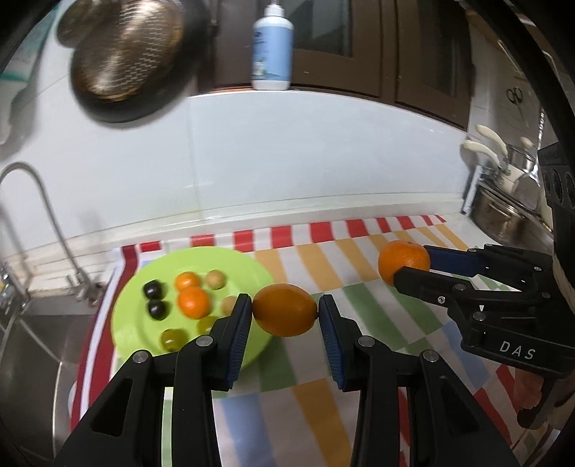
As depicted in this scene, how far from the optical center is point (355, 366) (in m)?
0.071

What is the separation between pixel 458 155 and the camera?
42.1 centimetres

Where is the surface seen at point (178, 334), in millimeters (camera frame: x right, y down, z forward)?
(-113, 96, 199)

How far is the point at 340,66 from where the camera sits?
312 mm

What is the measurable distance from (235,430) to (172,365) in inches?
5.56

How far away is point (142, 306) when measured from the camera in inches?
9.38

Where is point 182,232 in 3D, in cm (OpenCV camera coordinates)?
(-16.9, -1.8, 33.8)

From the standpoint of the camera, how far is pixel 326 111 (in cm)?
30.1

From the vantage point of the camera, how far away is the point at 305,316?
119 mm

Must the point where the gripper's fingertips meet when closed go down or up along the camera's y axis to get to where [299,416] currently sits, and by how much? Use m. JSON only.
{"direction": "down", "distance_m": 0.123}

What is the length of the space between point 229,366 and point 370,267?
301 mm

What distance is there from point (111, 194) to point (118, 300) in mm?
175

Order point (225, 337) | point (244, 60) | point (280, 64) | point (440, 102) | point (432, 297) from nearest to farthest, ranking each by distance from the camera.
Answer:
point (225, 337), point (432, 297), point (280, 64), point (244, 60), point (440, 102)

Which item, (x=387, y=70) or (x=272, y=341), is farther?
(x=387, y=70)

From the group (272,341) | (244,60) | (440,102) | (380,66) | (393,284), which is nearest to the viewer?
(393,284)

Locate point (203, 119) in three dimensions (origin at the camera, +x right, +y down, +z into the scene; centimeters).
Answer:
(-11.6, -17.7, 26.3)

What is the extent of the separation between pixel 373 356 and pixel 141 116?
13.96 inches

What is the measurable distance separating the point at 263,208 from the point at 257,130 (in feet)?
0.431

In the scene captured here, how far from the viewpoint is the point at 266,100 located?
0.271 metres

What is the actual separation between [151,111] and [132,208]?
16.3 centimetres

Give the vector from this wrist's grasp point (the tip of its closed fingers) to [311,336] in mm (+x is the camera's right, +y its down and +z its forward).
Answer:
(30, 69, 101)

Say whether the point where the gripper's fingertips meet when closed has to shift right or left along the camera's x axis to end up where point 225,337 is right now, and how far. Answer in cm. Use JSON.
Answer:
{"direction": "left", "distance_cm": 2.4}

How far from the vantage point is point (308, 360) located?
20.7 cm

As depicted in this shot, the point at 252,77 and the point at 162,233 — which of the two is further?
the point at 162,233

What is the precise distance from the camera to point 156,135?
0.253 meters

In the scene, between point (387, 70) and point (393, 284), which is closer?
point (393, 284)

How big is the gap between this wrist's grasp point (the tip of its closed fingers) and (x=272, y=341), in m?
0.121
